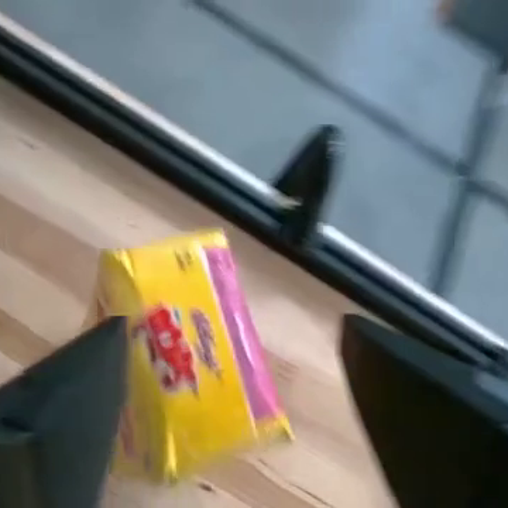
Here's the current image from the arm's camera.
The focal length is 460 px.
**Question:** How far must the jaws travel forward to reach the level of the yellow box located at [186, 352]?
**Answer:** 16 millimeters.

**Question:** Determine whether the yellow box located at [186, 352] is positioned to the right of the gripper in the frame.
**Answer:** No.

